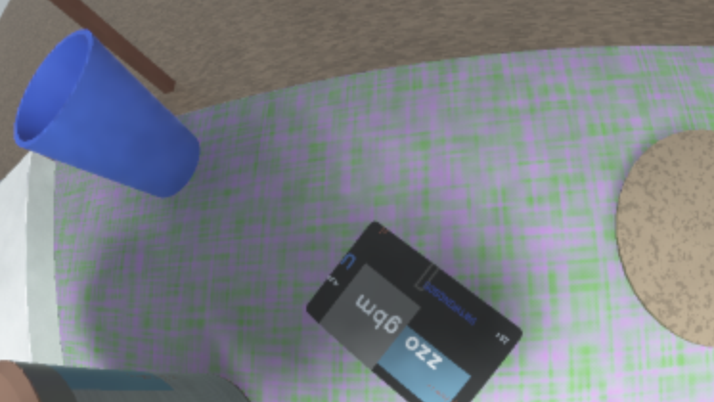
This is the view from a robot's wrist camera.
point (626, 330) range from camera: 15.4 cm
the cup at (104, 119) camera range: 19.0 cm
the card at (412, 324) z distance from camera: 18.6 cm
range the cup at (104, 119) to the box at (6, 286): 19.3 cm
